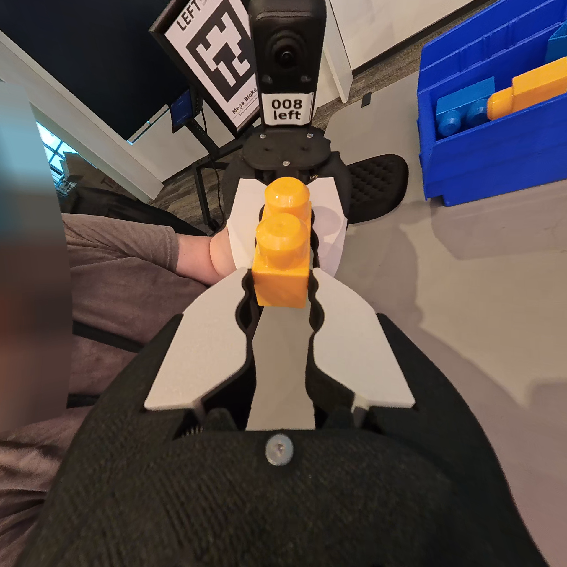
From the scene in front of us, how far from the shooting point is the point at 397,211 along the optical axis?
1.105ft

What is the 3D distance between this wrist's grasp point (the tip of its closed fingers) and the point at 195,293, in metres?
0.322

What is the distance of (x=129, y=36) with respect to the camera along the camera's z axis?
1217 mm

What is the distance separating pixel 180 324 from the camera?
89 millimetres

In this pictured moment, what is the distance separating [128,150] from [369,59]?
12.229 feet

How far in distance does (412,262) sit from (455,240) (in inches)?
1.96

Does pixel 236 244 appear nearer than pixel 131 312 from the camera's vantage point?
Yes

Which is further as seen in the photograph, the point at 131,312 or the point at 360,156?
the point at 360,156

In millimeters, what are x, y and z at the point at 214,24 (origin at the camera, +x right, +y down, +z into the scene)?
(-176, -663, 608)

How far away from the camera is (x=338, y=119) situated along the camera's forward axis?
562 mm

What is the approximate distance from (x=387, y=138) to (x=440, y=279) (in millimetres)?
308

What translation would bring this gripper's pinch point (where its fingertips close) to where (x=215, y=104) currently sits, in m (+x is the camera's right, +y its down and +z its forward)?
(-0.204, -0.534, 0.571)

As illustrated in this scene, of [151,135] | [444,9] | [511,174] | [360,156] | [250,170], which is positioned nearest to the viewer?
[250,170]

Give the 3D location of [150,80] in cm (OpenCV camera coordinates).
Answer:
(-77.6, -118.7, 139.1)

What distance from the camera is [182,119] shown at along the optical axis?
142.7 centimetres

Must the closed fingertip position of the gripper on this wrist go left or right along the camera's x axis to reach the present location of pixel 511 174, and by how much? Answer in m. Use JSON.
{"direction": "right", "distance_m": 0.232}

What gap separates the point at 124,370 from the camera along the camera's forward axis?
7.1 cm

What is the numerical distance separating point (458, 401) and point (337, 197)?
0.145 m

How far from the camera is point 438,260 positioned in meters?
0.271

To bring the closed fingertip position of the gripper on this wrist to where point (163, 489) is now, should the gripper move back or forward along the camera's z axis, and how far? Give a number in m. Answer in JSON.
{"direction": "back", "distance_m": 0.101}

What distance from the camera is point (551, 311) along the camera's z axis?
0.652 feet

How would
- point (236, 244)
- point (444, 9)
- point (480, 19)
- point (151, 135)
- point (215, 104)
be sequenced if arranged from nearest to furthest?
1. point (236, 244)
2. point (480, 19)
3. point (215, 104)
4. point (444, 9)
5. point (151, 135)

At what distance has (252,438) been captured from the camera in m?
0.052

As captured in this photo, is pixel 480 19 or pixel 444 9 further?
pixel 444 9

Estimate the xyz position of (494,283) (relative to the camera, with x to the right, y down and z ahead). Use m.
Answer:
(0.205, 0.000, 0.231)

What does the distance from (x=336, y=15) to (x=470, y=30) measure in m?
2.532

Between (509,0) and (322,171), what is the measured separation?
334mm
